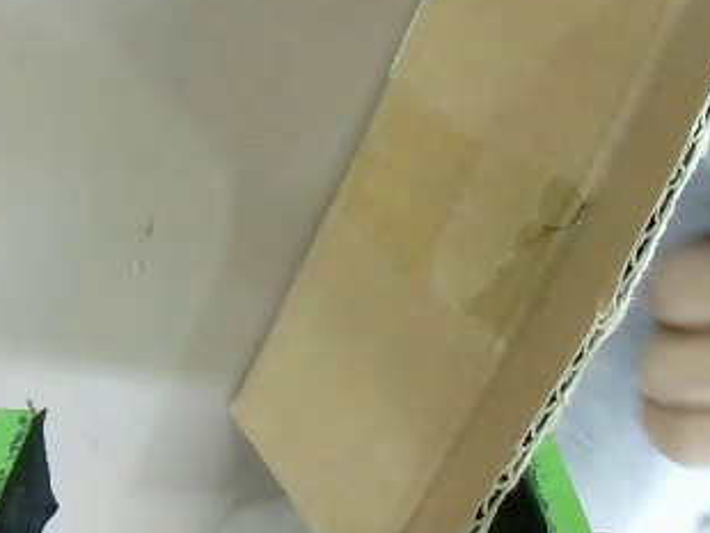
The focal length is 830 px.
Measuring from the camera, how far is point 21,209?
24.2 cm

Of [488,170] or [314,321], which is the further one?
[314,321]

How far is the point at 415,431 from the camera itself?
24.1 centimetres

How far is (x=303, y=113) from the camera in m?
0.283

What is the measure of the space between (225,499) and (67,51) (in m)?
0.214

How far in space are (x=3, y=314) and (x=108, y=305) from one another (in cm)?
3.7

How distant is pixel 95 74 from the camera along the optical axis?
0.235m

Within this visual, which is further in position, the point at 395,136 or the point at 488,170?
the point at 395,136

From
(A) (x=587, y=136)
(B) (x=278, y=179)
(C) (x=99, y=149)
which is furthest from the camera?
(B) (x=278, y=179)

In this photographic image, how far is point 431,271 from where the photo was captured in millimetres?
254

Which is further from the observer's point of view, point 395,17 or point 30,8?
point 395,17

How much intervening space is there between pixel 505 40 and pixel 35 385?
0.195m

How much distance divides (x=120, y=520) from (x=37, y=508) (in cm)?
21.8

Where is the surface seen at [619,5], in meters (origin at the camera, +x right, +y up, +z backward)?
(0.072, 0.068, -0.209)

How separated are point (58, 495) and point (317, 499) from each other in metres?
0.109

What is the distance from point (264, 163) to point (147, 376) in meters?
0.091

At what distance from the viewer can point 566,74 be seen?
222mm

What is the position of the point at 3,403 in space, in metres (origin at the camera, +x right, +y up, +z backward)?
(-0.122, -0.050, -0.271)

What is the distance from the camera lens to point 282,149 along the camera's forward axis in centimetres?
28.6

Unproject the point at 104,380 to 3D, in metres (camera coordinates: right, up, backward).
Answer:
(-0.090, -0.042, -0.290)

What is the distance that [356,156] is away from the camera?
30.0 centimetres

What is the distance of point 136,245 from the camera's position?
272mm

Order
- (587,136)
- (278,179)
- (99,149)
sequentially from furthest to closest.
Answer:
1. (278,179)
2. (99,149)
3. (587,136)
